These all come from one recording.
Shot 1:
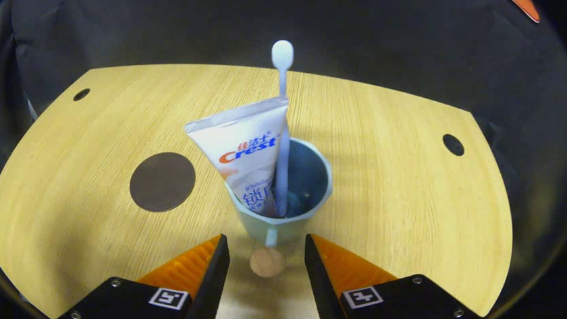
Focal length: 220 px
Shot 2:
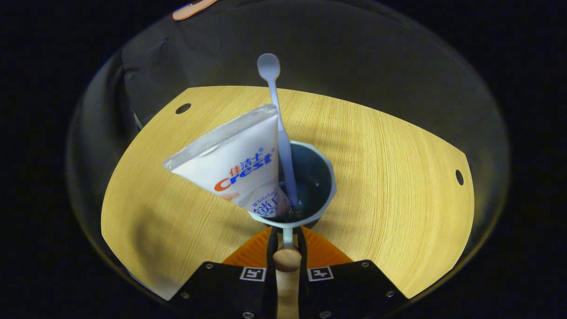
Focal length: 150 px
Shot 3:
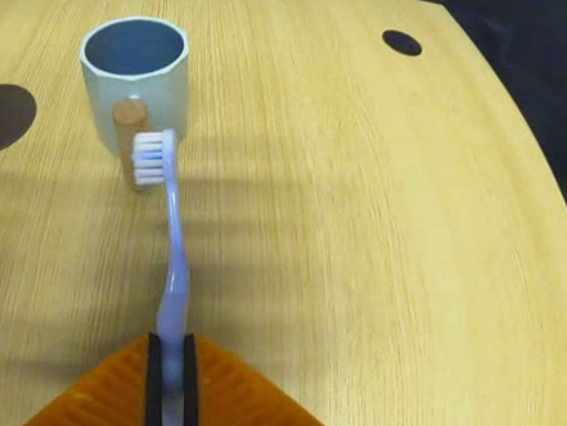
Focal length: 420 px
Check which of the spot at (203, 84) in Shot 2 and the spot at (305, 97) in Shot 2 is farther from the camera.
The spot at (203, 84) in Shot 2 sits farther back.
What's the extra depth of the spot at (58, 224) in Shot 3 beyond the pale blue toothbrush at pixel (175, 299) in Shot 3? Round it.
by 13cm
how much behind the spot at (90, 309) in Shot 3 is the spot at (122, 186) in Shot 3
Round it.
The spot at (122, 186) in Shot 3 sits 5cm further back.
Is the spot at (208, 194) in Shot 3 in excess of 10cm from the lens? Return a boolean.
true
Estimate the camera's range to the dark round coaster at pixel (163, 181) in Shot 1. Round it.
Its depth is about 25cm.
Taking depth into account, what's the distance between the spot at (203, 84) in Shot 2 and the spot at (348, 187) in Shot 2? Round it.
It's about 59cm.
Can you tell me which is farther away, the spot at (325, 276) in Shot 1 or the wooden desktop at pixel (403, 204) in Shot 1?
The wooden desktop at pixel (403, 204) in Shot 1 is the farther one.
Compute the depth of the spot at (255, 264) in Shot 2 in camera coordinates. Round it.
Looks like 7cm.
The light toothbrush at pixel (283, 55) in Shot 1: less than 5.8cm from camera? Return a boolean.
false
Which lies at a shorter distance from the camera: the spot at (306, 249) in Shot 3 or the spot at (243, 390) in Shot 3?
It looks like the spot at (243, 390) in Shot 3 is nearer.
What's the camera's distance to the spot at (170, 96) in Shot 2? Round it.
45cm or so.
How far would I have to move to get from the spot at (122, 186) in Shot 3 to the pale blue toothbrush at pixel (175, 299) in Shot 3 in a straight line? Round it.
It's about 19cm.
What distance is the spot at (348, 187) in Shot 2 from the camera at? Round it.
Its depth is about 21cm.
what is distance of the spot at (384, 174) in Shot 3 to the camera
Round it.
38cm, roughly.
